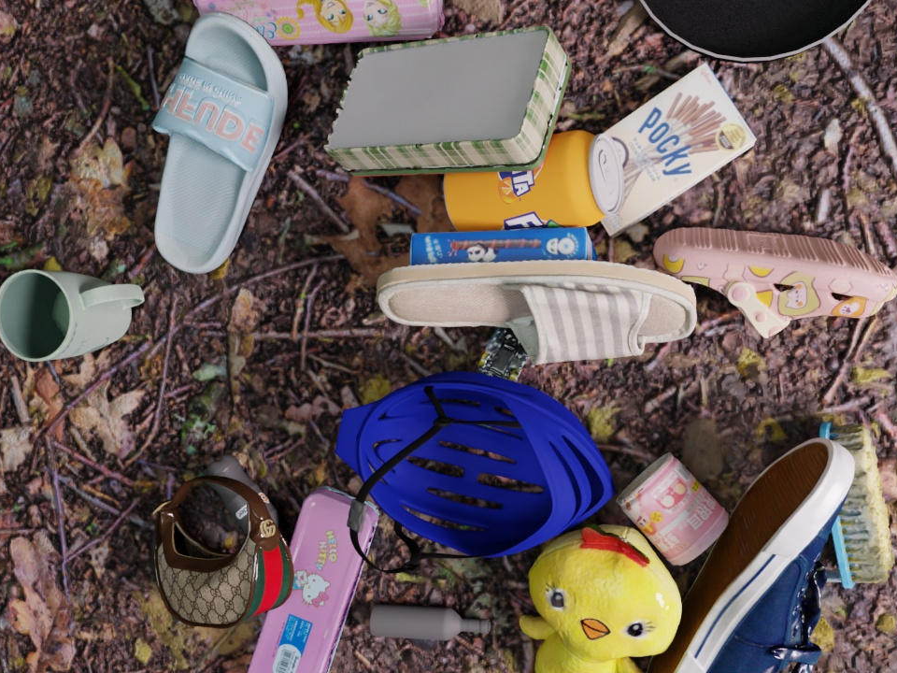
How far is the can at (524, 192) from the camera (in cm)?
73.3
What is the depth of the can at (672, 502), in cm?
74.8
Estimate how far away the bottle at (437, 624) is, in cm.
81.5
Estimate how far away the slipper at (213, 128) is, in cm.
79.9
